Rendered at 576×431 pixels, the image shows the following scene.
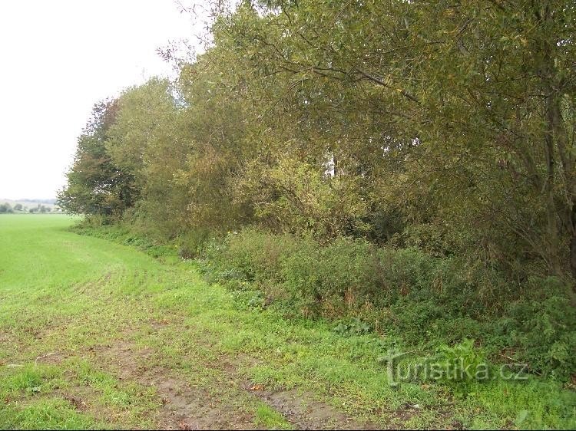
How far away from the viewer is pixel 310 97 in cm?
598

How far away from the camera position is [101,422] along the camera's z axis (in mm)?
4047

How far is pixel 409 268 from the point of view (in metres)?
7.87

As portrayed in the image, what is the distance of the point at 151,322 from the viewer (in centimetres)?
780

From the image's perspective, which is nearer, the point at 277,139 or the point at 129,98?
the point at 277,139

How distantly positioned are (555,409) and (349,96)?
438cm

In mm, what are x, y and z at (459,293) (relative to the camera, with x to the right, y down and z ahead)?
(2876, 1306, 7008)

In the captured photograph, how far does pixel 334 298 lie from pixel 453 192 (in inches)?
110

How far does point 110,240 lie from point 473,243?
848 inches

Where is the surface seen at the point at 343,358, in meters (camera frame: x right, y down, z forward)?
(0.76, 1.96, 5.73)

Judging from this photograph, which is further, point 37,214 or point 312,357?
point 37,214

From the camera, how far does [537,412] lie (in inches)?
159

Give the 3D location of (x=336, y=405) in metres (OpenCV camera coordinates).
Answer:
(0.51, 1.97, 4.34)

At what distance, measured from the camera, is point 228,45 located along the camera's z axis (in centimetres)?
676

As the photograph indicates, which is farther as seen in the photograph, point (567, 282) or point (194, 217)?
point (194, 217)

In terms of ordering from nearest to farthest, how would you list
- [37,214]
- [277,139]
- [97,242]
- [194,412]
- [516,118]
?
1. [194,412]
2. [516,118]
3. [277,139]
4. [97,242]
5. [37,214]

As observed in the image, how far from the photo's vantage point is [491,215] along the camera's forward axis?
20.8 feet

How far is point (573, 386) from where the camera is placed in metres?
4.45

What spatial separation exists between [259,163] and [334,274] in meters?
6.02

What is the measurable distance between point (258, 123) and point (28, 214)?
3039 inches

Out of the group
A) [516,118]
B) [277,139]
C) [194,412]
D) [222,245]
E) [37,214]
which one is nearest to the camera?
[194,412]

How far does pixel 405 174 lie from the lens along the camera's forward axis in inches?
277

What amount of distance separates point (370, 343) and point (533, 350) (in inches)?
82.8
